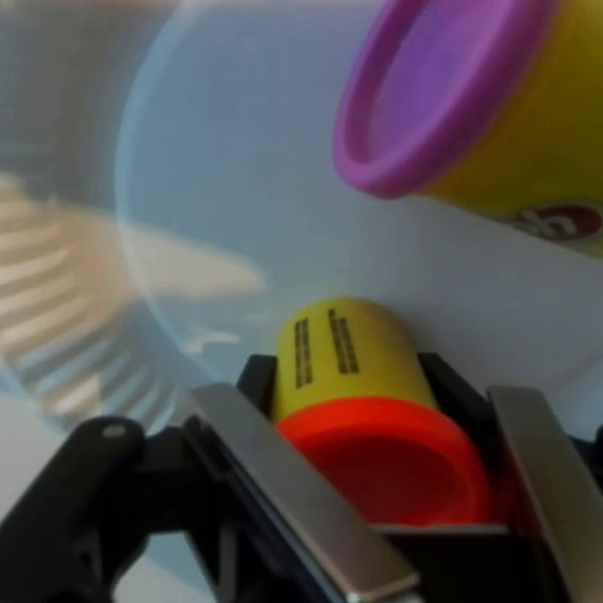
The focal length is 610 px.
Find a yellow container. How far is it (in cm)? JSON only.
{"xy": [346, 350], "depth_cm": 13.4}
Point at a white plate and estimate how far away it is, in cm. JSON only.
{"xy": [145, 216], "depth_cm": 15.4}
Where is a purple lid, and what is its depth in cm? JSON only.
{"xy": [446, 55], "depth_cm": 9.1}
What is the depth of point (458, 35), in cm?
8.9
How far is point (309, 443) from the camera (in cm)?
11.4
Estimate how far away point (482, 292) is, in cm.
15.5
